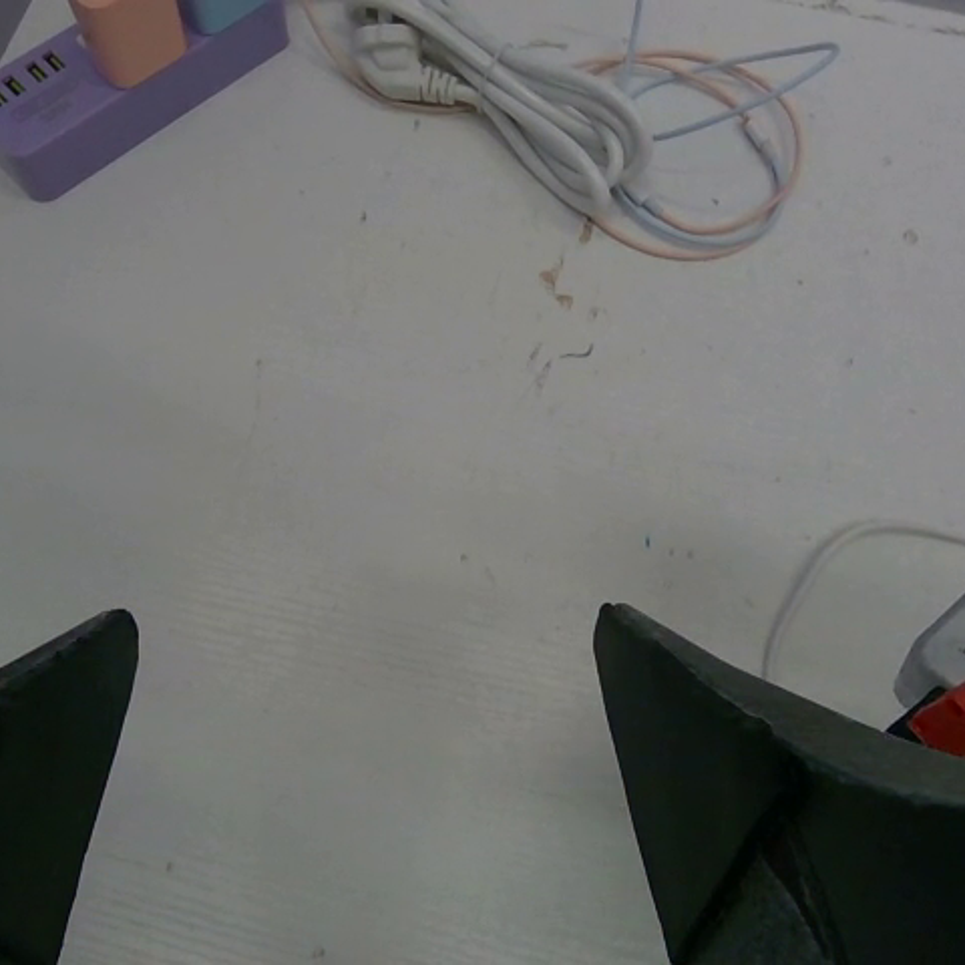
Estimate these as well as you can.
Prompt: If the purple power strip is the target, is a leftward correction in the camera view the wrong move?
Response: no

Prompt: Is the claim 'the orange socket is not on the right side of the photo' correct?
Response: yes

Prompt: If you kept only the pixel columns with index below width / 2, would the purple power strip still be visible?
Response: yes

